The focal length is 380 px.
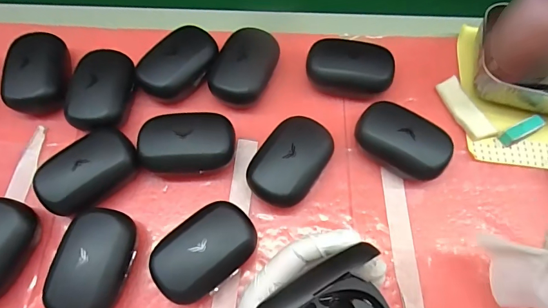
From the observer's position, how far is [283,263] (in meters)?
0.253

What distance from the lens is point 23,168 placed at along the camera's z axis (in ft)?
1.161

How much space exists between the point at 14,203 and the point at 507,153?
450mm

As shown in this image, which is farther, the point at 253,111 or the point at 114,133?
the point at 253,111

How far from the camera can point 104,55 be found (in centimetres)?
36.9

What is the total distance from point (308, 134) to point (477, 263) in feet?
0.597

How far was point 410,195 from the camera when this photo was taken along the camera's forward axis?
1.135 ft

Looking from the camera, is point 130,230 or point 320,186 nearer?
point 130,230

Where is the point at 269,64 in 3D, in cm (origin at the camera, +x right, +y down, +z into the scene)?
(-0.4, -8.9, 37.3)

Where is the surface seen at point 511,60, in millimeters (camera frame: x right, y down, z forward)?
(217, -85, 343)

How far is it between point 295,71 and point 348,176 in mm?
125

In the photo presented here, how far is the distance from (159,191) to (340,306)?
190 millimetres

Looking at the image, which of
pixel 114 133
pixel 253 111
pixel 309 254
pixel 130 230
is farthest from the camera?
pixel 253 111

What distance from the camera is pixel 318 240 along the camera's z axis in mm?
255

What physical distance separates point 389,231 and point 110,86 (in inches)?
11.52

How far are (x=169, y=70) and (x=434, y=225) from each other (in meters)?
0.285

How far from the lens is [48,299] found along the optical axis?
285mm

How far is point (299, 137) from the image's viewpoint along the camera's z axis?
1.085ft

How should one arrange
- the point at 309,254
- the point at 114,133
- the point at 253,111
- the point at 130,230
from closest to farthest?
the point at 309,254 → the point at 130,230 → the point at 114,133 → the point at 253,111

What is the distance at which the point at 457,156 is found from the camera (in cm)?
36.2

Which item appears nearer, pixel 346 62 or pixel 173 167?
pixel 173 167

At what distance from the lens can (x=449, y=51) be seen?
1.354 feet

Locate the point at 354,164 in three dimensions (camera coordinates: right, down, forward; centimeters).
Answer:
(7.6, 1.0, 35.7)
